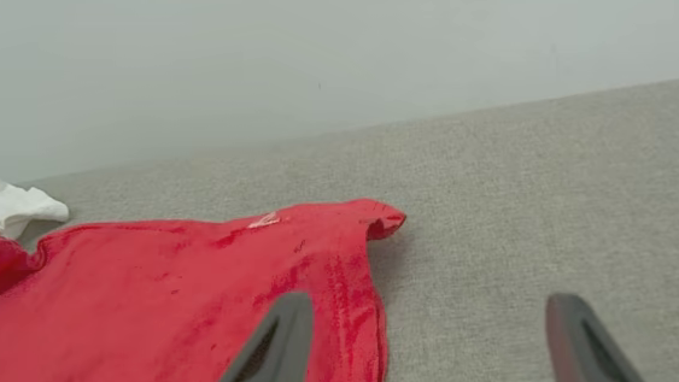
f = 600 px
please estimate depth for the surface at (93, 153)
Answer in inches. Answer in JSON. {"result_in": 26.9}
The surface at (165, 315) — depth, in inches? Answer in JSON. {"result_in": 11.4}
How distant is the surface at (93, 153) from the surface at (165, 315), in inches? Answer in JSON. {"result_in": 17.5}
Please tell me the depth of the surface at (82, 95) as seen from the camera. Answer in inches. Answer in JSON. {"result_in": 25.6}
